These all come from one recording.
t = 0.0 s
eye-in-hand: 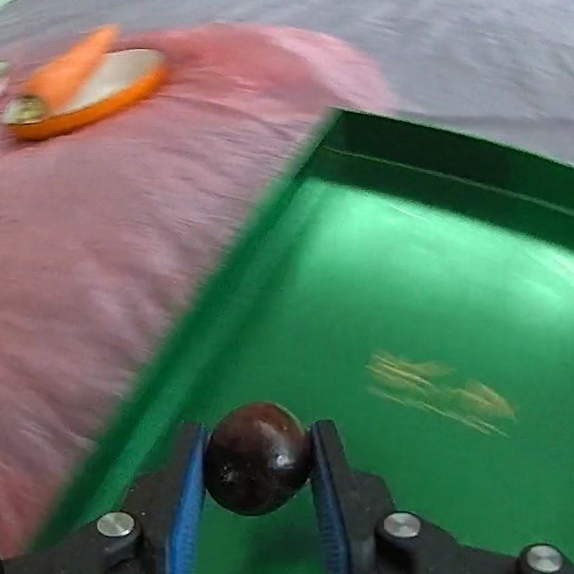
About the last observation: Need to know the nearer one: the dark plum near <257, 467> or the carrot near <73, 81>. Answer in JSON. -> {"value": "dark plum"}
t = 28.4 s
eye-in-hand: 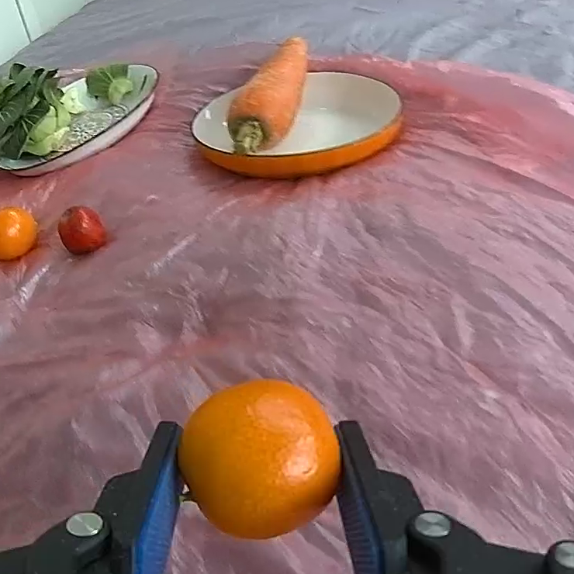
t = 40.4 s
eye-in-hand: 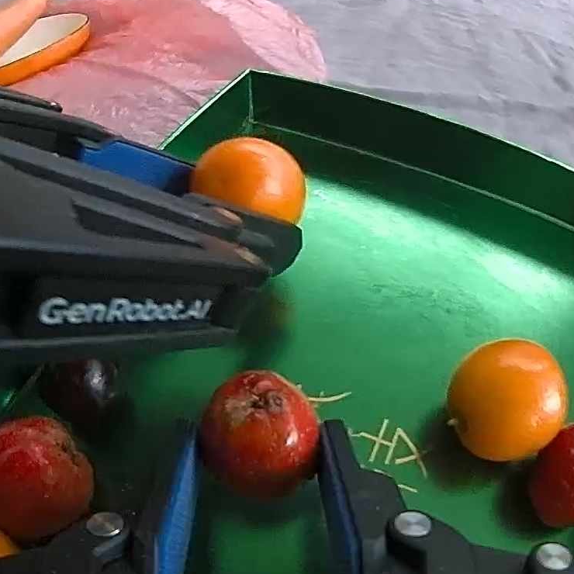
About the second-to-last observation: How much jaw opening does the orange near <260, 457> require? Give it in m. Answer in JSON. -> {"value_m": 0.04}
